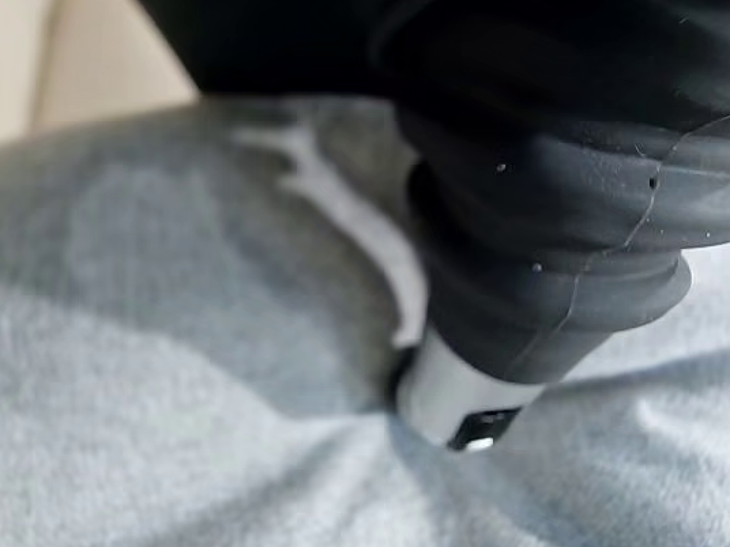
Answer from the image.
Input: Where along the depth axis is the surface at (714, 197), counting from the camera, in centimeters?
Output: 6.5 centimeters
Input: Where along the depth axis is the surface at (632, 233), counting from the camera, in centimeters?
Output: 6.3 centimeters
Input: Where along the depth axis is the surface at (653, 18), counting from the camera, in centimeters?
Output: 6.9 centimeters
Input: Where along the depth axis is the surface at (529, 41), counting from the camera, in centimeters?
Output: 7.4 centimeters
